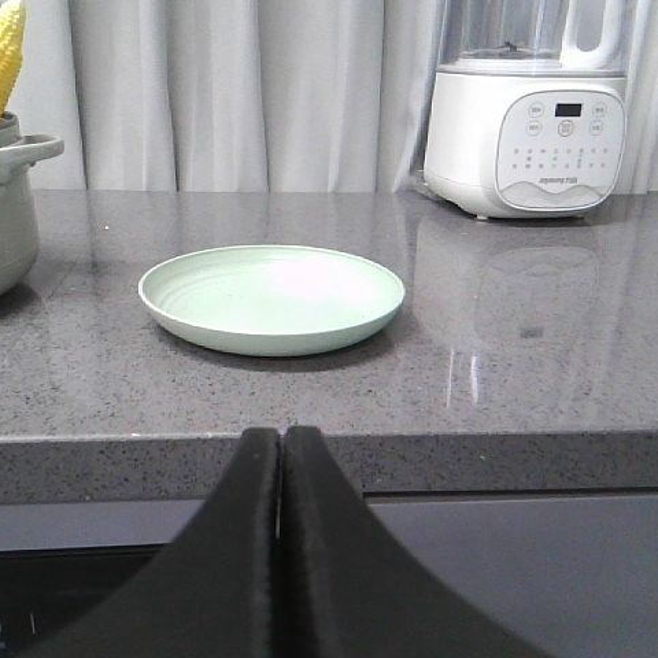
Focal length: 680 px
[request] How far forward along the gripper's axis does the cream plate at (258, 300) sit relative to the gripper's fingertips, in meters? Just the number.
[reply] 0.403
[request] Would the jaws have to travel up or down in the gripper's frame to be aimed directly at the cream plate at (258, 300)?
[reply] down
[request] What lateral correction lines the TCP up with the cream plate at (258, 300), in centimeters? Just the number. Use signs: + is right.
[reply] -1.8
